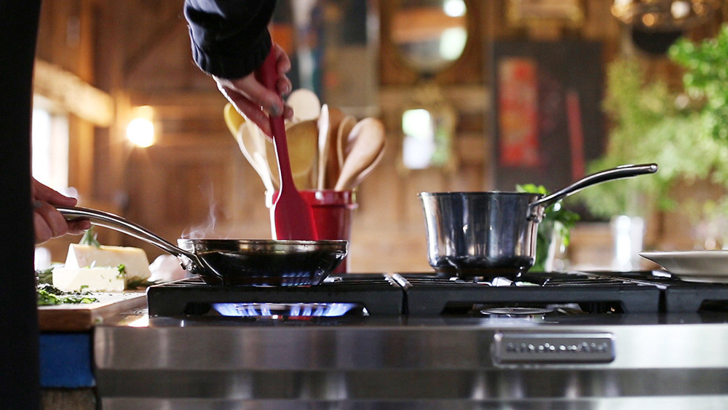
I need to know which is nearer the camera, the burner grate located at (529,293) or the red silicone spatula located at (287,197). burner grate
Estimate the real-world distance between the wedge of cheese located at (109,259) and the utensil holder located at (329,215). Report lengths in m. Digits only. 0.33
